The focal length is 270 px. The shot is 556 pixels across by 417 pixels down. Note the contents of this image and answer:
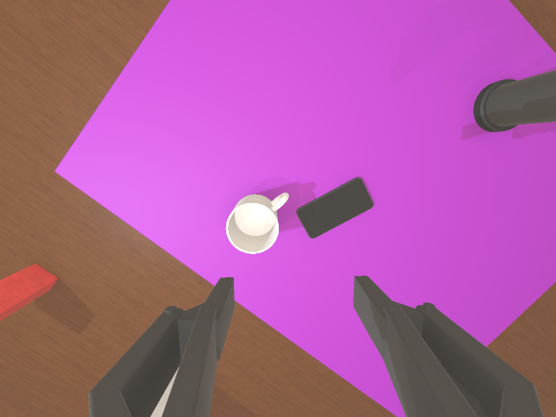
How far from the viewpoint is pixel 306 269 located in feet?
1.860

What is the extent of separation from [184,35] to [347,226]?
0.457 m

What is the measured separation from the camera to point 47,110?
4.503 ft

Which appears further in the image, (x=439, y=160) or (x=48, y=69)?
(x=48, y=69)

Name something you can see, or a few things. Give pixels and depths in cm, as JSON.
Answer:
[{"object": "phone", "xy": [335, 208], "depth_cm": 53.4}, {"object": "mug", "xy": [255, 222], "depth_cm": 54.0}]

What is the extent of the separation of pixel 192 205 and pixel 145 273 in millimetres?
1241

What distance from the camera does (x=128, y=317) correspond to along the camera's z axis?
161.1 cm

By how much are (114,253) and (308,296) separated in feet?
4.474

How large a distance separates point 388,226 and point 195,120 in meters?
0.425

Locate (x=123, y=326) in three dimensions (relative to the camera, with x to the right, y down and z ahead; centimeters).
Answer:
(-91.4, 69.5, 162.1)

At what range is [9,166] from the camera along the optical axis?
55.95 inches

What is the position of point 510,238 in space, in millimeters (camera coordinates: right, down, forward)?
(478, 61, 566)

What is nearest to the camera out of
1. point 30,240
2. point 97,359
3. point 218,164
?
point 218,164

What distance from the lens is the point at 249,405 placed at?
1759mm

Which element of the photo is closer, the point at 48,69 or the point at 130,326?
the point at 48,69

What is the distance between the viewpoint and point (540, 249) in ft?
1.880

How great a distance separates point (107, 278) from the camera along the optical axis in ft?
5.114

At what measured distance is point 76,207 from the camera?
1474 mm
